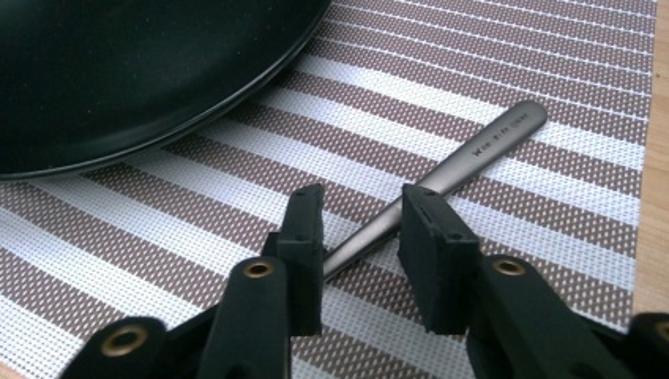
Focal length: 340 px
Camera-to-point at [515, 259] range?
Roughly 6.8cm from the viewpoint.
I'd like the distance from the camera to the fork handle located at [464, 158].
That's 12.0cm.
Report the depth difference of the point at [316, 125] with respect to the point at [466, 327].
Just about 6.3cm.
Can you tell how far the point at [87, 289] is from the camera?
It's 11.1cm away.
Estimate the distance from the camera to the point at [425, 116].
I'd say 13.5cm.
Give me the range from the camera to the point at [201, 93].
Looks like 12.8cm.
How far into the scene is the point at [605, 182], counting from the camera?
Roughly 11.8cm from the viewpoint.
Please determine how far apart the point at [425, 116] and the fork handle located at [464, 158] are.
My estimate is 2.6cm.
